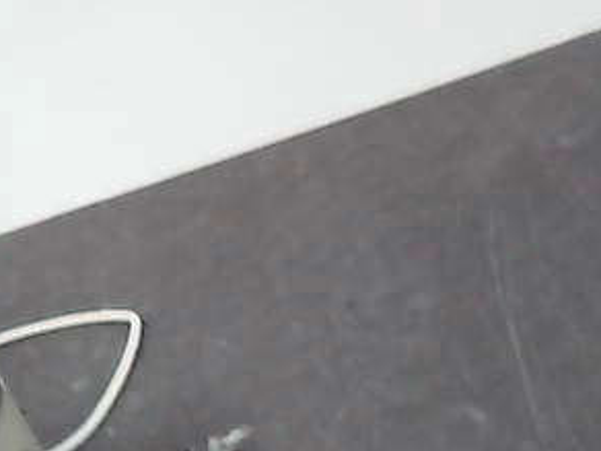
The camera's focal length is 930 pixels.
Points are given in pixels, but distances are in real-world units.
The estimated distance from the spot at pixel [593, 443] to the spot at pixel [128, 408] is 26.7 cm.
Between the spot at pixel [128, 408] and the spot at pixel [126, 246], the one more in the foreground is the spot at pixel [128, 408].
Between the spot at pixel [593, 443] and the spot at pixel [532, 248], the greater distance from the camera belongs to the spot at pixel [532, 248].
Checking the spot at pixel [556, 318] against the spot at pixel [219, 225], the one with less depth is the spot at pixel [556, 318].
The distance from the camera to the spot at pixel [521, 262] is 57.8 cm.
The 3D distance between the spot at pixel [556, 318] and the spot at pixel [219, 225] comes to 28.8 cm.
